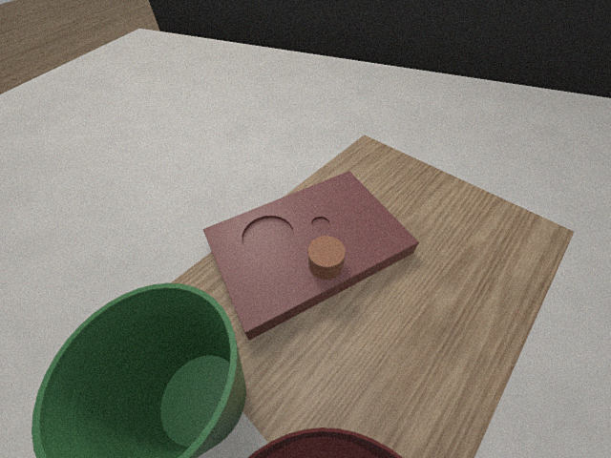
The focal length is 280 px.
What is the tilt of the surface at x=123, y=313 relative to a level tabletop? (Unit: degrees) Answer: 82°.
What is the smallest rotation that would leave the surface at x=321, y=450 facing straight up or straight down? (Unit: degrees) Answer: 0°.
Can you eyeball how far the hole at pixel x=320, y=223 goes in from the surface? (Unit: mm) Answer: 3 millimeters.
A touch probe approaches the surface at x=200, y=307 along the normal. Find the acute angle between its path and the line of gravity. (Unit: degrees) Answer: 82°.
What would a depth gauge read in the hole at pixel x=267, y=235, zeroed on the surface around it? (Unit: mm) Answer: 4 millimeters.
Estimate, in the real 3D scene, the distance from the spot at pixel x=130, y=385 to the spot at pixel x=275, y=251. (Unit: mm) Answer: 145 millimeters.
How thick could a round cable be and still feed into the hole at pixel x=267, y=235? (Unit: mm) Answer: 51 millimeters.
